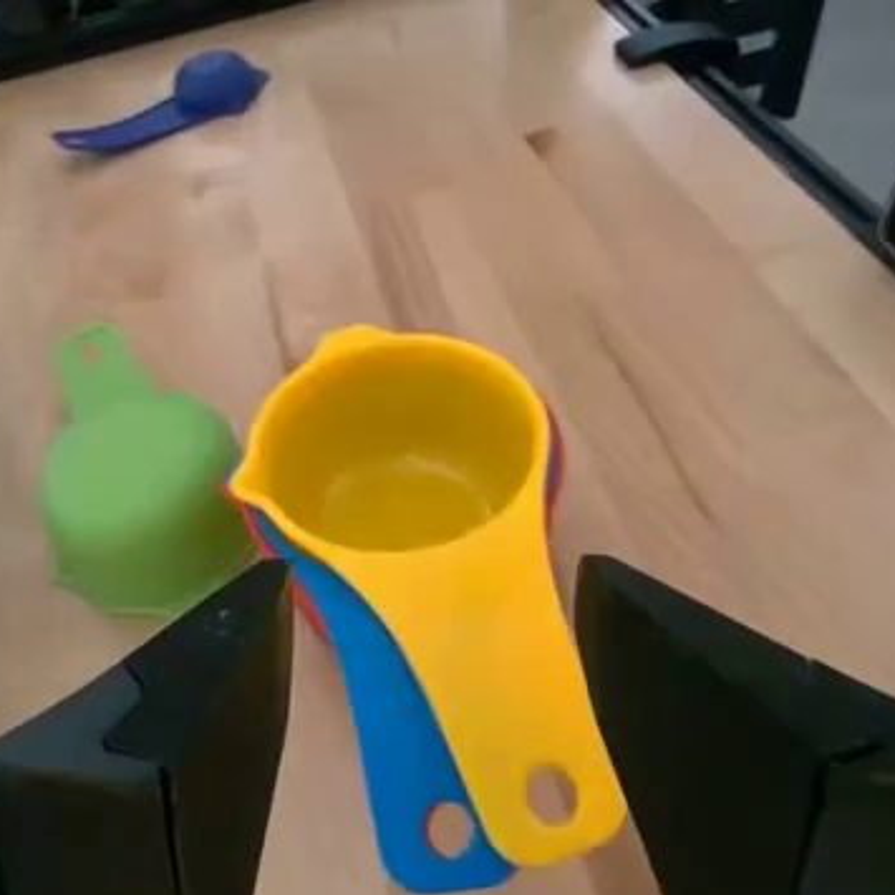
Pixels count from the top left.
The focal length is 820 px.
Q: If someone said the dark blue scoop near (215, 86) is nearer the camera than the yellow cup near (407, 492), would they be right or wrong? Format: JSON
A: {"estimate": "wrong"}
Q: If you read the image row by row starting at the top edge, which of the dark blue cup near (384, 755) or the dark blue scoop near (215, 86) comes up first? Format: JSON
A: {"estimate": "the dark blue scoop"}
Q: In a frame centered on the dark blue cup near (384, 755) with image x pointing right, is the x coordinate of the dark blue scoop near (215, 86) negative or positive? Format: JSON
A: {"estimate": "negative"}
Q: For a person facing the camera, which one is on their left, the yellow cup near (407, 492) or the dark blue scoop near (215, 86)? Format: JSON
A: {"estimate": "the yellow cup"}
